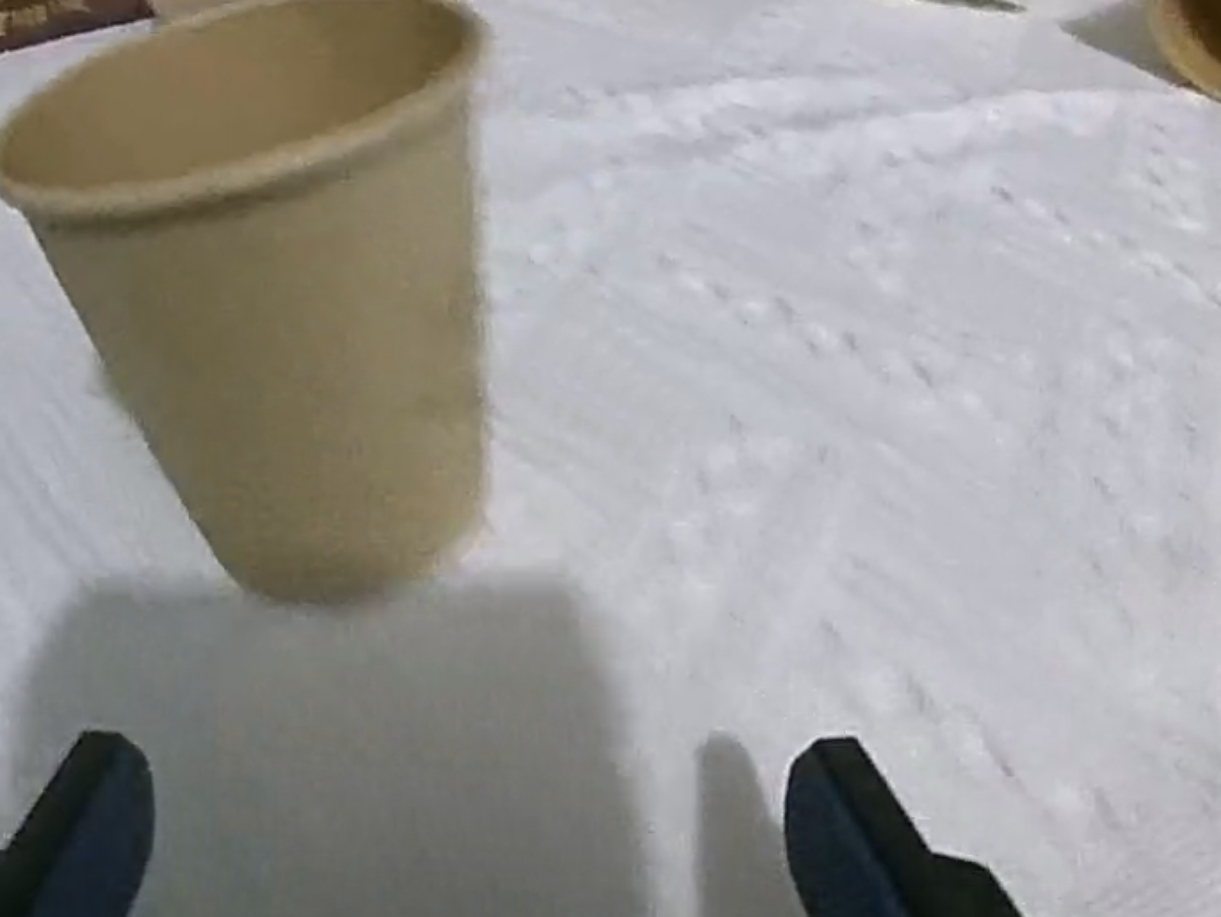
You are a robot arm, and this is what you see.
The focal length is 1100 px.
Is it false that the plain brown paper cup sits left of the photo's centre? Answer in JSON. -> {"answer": "no"}
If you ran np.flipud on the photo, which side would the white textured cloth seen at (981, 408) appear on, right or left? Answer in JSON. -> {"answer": "right"}
